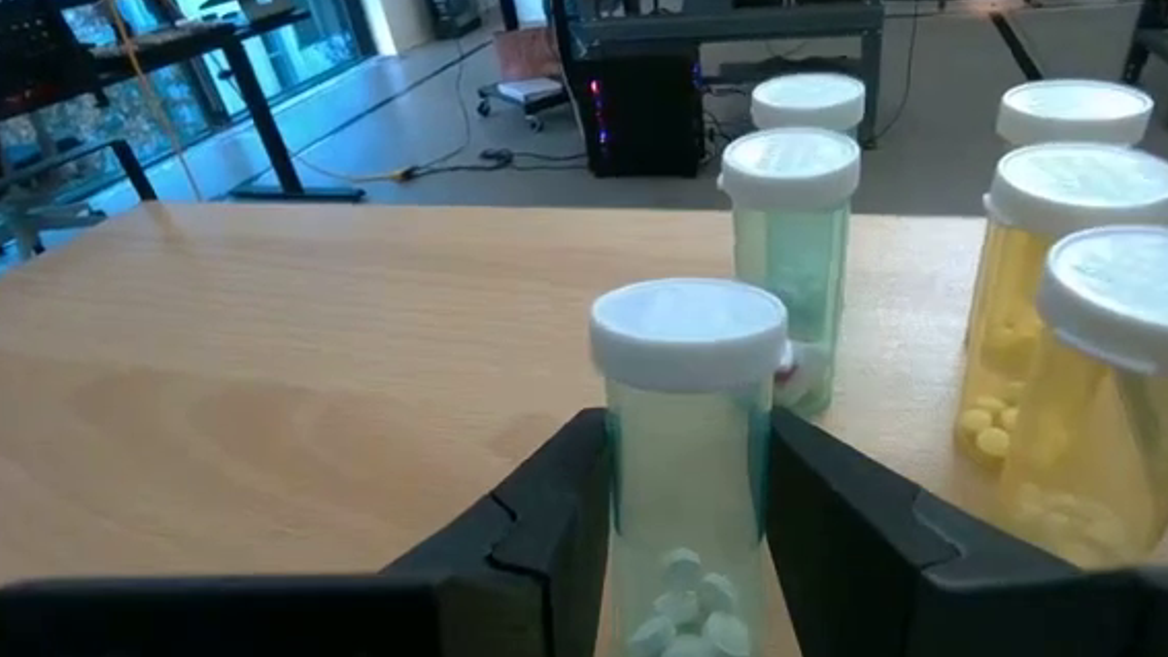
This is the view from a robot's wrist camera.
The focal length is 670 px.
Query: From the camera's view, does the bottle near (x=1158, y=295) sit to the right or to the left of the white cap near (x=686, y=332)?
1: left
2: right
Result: 2: right
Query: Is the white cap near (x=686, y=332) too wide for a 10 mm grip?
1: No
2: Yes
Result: 2: Yes
